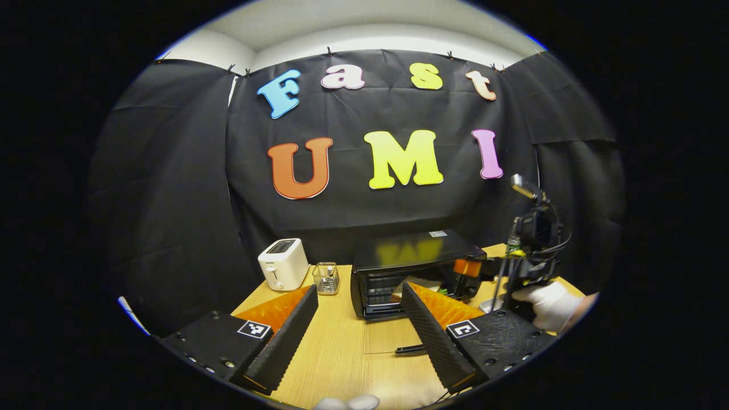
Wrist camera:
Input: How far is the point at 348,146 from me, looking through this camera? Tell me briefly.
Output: It's roughly 74.3 centimetres from the lens.
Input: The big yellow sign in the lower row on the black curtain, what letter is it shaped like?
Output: The letter M
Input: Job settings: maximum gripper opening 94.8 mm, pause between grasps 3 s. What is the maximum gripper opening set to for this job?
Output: The maximum gripper opening is set to 94.8 mm.
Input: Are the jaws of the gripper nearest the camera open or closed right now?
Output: Wide open
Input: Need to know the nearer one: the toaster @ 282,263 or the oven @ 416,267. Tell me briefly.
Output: It's the oven.
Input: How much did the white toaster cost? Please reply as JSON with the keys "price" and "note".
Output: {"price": null, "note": "The price can't be told from the photo."}
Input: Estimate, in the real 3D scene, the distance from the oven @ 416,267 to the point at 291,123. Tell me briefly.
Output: 84.2 centimetres
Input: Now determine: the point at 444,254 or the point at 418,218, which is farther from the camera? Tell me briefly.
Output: It's the point at 418,218.
